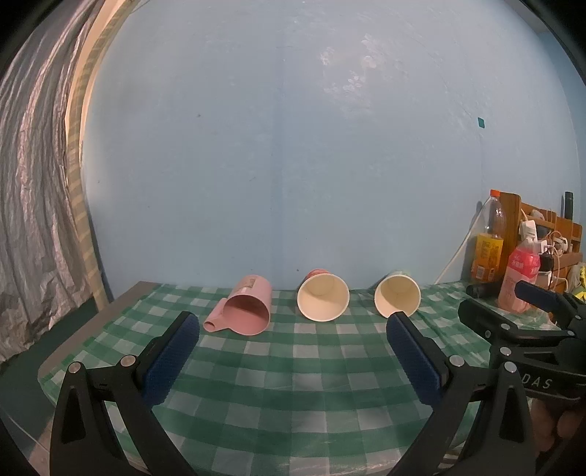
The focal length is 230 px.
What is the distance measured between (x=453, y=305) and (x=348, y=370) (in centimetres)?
30.9

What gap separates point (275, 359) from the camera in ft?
0.907

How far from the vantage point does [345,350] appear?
0.295 m

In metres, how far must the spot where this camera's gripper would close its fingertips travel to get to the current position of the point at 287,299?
0.330

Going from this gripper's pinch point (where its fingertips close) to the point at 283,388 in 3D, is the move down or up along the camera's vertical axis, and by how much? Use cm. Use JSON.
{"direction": "down", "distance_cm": 13.1}

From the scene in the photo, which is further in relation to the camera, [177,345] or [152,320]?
[152,320]

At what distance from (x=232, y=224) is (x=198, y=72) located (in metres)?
0.371

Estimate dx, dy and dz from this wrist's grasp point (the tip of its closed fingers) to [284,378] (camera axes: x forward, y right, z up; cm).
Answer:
(11.2, -0.8, -12.7)

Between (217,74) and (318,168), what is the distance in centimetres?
32.0

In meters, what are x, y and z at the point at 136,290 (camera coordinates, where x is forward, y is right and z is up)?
(0.427, -0.362, -0.101)

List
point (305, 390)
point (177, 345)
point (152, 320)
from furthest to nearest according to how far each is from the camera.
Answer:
point (152, 320), point (305, 390), point (177, 345)

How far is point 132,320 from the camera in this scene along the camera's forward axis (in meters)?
0.316

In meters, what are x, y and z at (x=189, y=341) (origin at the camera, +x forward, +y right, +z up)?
(0.091, -0.047, -0.044)

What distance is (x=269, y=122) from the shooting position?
0.404 m

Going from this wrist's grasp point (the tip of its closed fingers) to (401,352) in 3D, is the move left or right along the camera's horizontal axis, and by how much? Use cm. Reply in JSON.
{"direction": "right", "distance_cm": 5.0}

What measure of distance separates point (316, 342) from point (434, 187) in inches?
17.03

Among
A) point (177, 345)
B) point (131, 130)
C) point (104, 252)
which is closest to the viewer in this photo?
point (177, 345)

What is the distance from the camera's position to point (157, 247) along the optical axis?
46.2 cm

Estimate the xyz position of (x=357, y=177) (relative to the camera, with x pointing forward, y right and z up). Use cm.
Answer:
(43.7, 13.7, 14.2)

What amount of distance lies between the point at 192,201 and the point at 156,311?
23.7 cm

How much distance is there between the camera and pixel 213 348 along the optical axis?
0.288 m

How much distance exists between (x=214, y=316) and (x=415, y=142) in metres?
0.541

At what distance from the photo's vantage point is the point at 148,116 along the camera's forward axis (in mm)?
383

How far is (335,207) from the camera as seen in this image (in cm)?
45.2

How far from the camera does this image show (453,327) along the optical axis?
315 mm

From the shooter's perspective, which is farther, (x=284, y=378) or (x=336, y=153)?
(x=336, y=153)

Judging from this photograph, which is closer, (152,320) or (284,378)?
(284,378)
